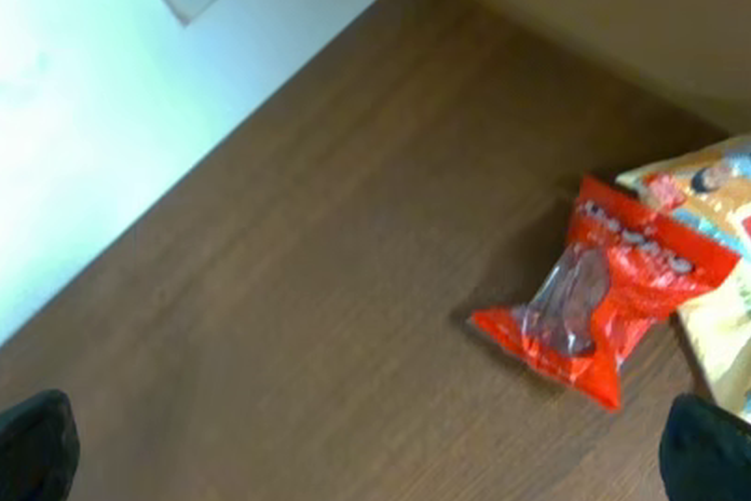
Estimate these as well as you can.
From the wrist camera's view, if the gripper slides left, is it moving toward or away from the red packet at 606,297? away from
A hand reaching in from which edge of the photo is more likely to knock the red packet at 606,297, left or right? right
